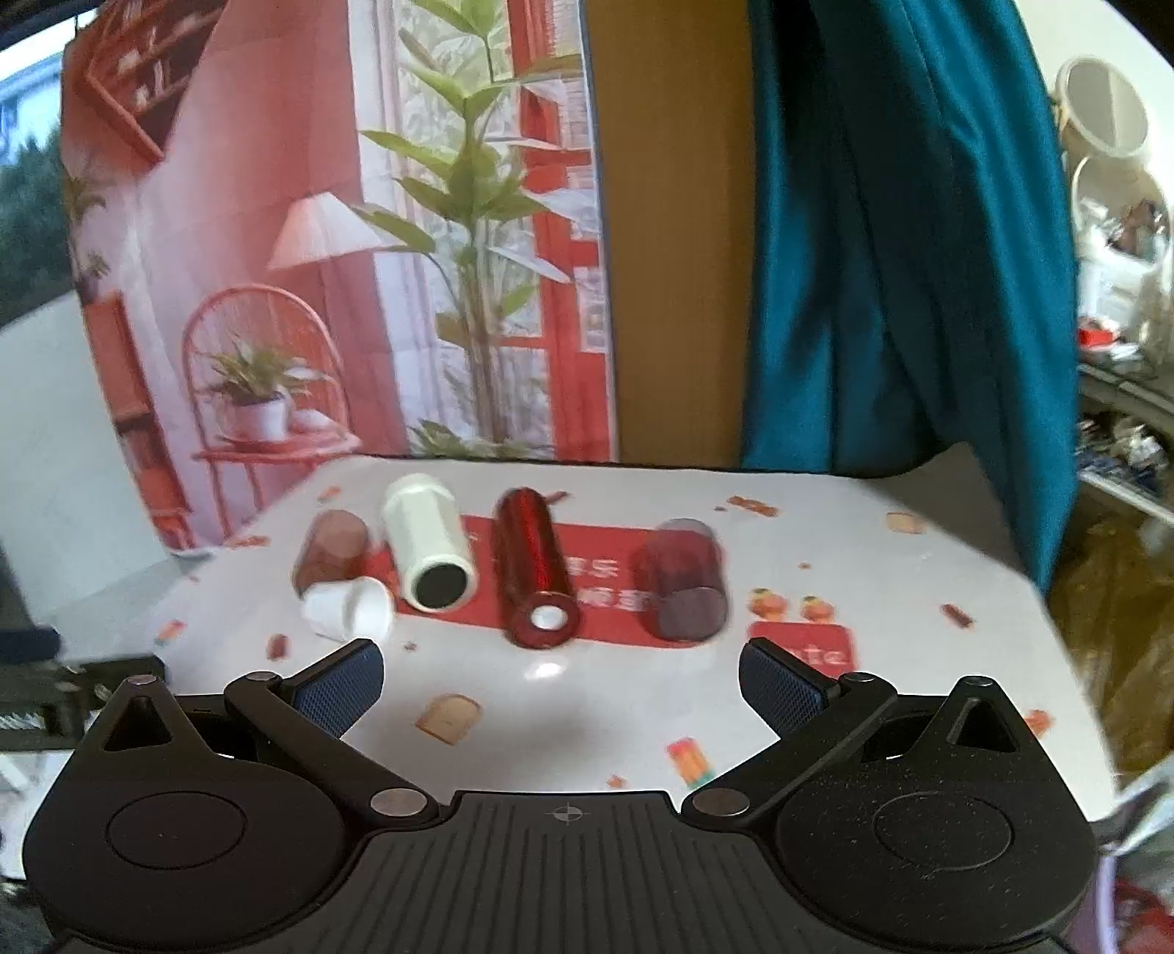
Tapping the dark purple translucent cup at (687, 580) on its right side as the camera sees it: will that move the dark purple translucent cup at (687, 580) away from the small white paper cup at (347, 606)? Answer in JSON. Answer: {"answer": "no"}
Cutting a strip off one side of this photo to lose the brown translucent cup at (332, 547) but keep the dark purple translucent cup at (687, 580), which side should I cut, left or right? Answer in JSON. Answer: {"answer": "left"}
